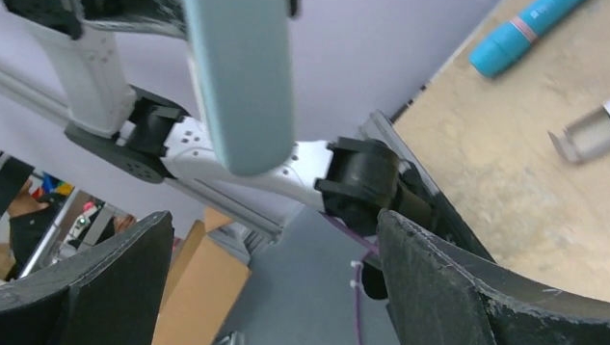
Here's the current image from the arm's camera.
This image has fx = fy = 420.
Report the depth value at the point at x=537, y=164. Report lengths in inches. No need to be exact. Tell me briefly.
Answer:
Somewhere near 17 inches.
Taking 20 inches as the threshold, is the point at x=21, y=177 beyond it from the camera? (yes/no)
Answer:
yes
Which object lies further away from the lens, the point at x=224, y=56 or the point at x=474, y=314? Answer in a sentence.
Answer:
The point at x=224, y=56 is more distant.
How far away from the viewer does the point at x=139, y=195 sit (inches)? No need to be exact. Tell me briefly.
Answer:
About 37 inches.
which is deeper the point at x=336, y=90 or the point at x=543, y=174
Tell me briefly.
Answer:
The point at x=336, y=90, by depth.
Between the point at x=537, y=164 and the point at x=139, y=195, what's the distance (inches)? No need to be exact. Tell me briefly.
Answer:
About 31 inches, straight-line.
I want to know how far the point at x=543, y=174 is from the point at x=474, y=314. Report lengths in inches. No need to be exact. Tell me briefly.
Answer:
Close to 15 inches.
